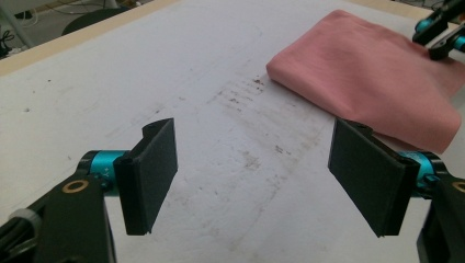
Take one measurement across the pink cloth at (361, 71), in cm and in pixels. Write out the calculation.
Actual size ≈ 18.4 cm
Edges: (293, 42), (458, 113)
Apparent size = √((458 − 293)² + (113 − 42)²) = 180 px
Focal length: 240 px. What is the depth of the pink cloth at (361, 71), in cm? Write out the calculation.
Distance from the camera = focal length × actual size ÷ apparent size = 240 × 18.4 ÷ 180 = 24.5 cm
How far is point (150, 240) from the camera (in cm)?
17.8
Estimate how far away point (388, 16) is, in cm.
41.4
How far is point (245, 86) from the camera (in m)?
0.293
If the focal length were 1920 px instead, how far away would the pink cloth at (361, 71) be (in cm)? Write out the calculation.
Distance from the camera = focal length × actual size ÷ apparent size = 1920 × 18.4 ÷ 180 = 196.3 cm
